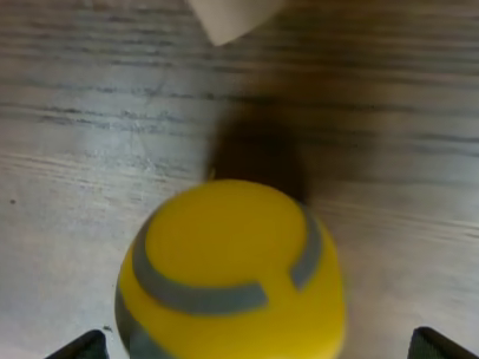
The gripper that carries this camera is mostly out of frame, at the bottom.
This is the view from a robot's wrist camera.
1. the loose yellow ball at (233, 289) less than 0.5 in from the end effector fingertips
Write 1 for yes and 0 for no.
0
